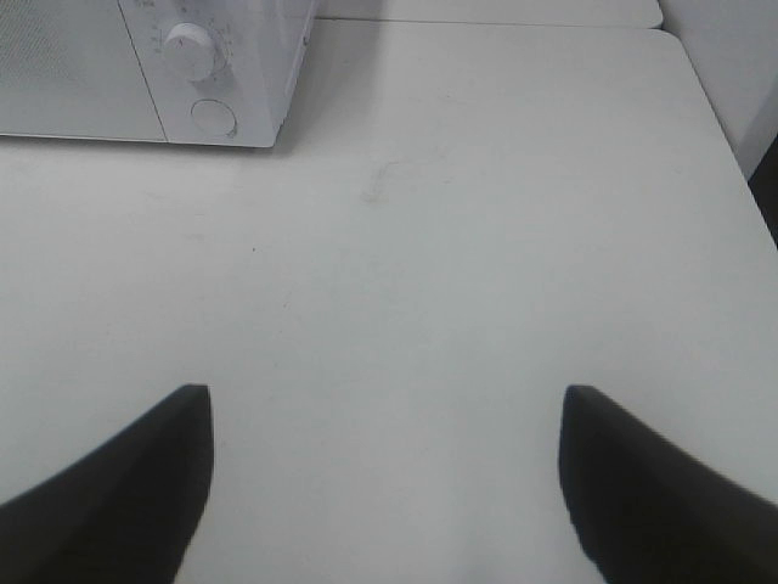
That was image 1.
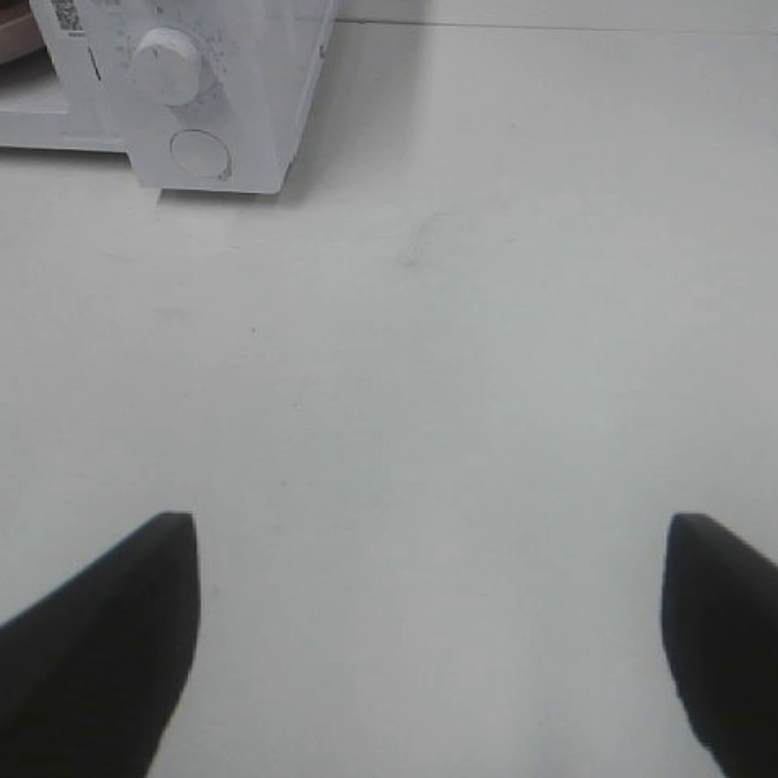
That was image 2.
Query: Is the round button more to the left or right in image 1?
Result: left
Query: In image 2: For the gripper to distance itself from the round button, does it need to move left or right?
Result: right
